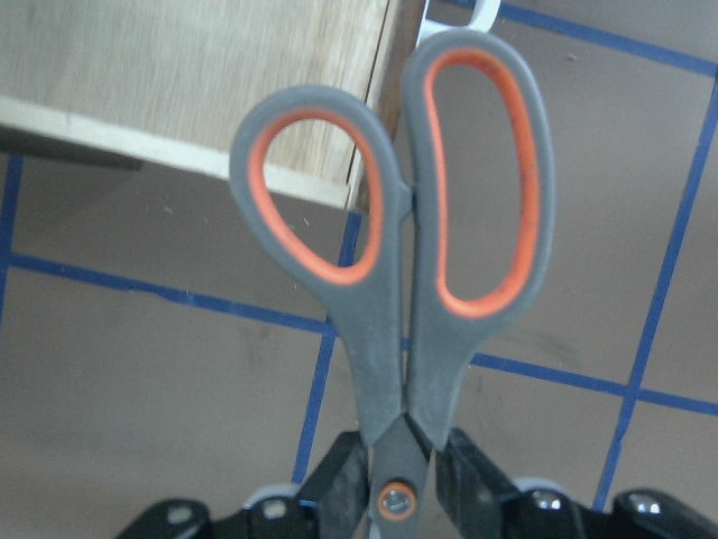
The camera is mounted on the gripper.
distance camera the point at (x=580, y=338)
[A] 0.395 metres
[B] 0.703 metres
A

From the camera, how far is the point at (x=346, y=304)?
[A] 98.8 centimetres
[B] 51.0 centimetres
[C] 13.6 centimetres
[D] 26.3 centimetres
C

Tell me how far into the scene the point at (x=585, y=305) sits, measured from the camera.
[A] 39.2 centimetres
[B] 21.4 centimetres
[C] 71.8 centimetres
A

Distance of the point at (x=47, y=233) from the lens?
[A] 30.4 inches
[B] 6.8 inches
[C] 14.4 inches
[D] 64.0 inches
C

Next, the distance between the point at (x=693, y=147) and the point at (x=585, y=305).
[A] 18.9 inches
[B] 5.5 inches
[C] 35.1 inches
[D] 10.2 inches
B

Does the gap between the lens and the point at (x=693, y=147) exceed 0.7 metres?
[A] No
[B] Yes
A

